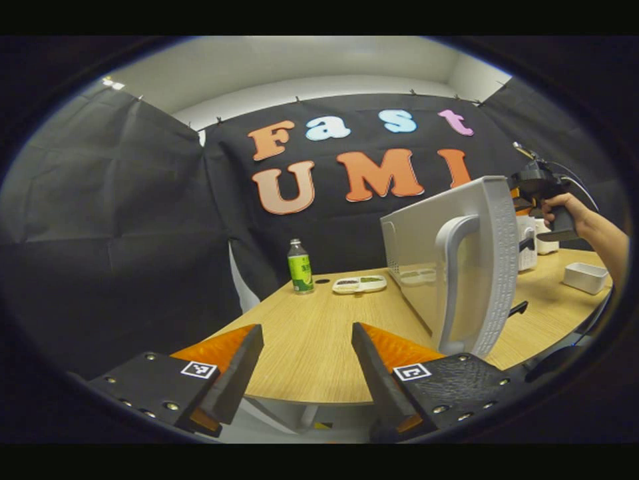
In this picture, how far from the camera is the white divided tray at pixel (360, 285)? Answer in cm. 62.7cm
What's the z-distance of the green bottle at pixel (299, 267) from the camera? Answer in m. 0.619m
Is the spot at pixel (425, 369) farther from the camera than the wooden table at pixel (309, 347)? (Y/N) N
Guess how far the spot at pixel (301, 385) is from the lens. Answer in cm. 20.6cm
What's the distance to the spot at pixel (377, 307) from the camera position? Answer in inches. 17.8in
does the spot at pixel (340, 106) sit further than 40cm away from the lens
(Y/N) Y
